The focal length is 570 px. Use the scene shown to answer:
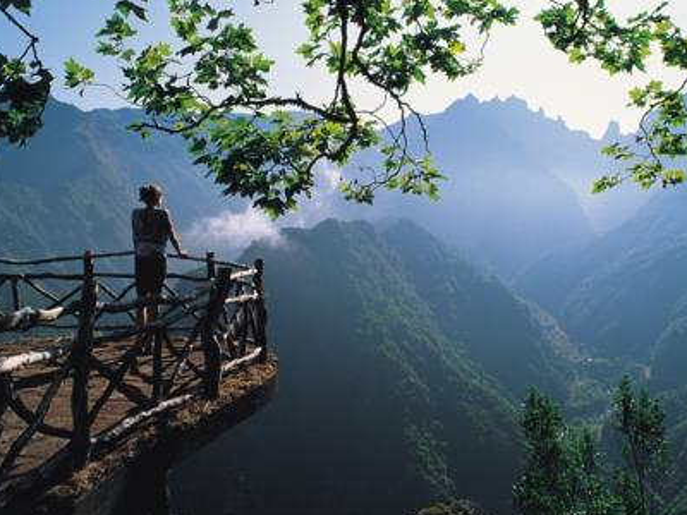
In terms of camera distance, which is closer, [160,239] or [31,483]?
[31,483]

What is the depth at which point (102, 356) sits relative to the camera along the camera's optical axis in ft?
36.8

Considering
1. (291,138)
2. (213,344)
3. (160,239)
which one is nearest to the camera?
(291,138)

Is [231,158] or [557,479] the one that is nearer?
[231,158]

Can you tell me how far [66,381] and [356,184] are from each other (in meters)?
5.50

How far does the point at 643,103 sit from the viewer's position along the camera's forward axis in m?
6.09

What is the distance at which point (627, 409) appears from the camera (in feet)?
108

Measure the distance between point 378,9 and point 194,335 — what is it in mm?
4488

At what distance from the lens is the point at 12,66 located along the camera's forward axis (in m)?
4.63

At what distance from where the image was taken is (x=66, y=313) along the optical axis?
5.45 meters

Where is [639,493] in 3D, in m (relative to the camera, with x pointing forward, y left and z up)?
(32.48, -17.66, -14.08)

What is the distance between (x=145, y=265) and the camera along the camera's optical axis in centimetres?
914

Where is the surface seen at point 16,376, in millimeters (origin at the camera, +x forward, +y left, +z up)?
(8778, 4736, -1741)

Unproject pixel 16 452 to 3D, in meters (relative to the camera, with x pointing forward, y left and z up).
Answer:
(4.59, 2.48, -1.49)

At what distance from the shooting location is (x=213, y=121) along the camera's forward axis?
237 inches

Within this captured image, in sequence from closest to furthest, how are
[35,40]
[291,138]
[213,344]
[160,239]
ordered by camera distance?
[35,40] < [291,138] < [213,344] < [160,239]

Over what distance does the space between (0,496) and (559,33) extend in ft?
21.1

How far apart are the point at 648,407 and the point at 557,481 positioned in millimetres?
7153

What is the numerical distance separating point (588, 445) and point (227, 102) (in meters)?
36.6

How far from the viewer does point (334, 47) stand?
6078 mm

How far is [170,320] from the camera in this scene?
22.1 feet

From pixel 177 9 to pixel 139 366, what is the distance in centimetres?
596

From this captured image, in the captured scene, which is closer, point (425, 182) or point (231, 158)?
point (231, 158)
